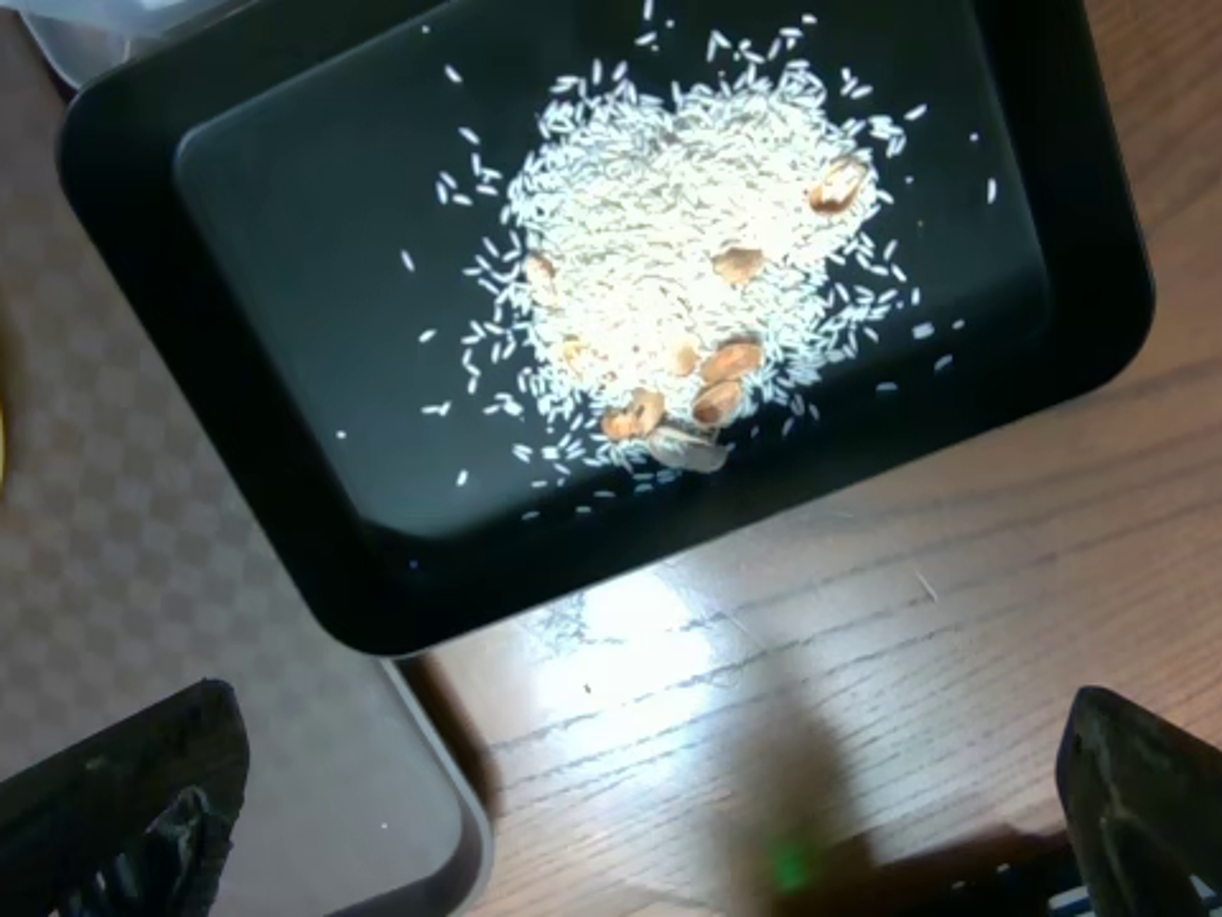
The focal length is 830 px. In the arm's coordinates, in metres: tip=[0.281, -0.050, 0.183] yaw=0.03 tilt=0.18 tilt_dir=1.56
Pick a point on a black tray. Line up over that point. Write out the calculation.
Black tray: at (255, 149)
Spot straight below the gripper: (641, 417)
Offset right in the picture ≈ -0.120 m
Offset up in the picture ≈ 0.087 m
Picture right, in the arm's axes = (cos(yaw), sin(yaw)) = (cos(0.03), sin(0.03)) = (1.000, 0.030)
Picture up, in the arm's axes = (-sin(yaw), cos(yaw)) = (-0.030, 1.000)
Move = offset right * picture right + offset up * picture up = -0.120 * (1.000, 0.030) + 0.087 * (-0.030, 1.000) = (-0.123, 0.083) m
New position = tip + move = (0.281, -0.050) + (-0.123, 0.083) = (0.158, 0.033) m
Length of the move = sqrt((-0.123)^2 + 0.083^2) = 0.148 m
Lined up already (within 0.02 m)? 0.148 >= 0.02, so no
